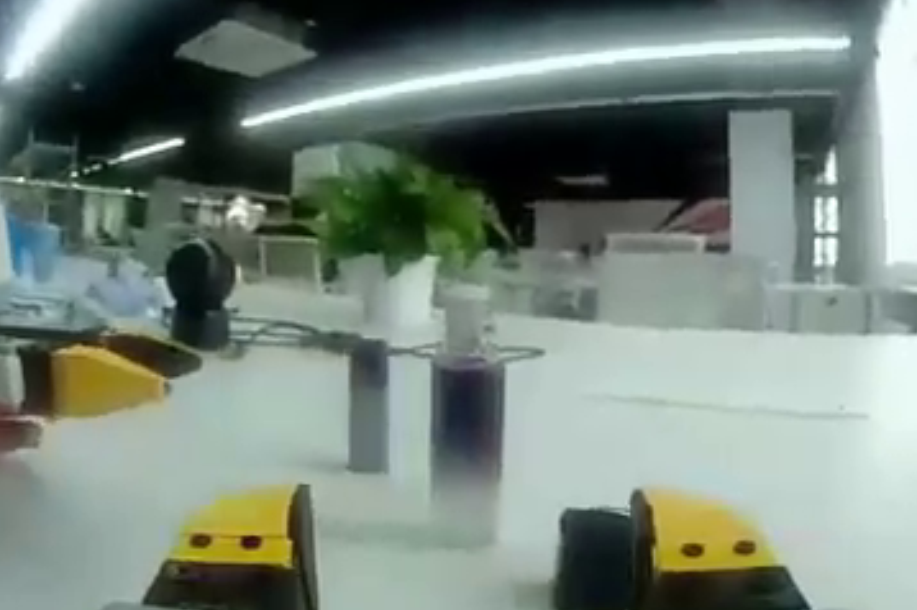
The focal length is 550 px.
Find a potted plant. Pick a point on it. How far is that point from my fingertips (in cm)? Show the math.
Where the fingertips would meet: at (536, 456), depth ≈ 12.8 cm
Potted plant: at (400, 219), depth ≈ 92.4 cm
Ahead = object depth − fingertip depth = 92.4 − 12.8 = 79.6 cm
Right of the fingertips ≈ -16.5 cm
Down from the fingertips ≈ -8.1 cm
Total distance = √(ahead² + right² + down²) = √(79.6² + (-16.5)² + (-8.1)²) = 81.7 cm
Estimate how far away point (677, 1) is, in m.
3.091
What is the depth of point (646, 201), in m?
4.691
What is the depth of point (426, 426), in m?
0.405
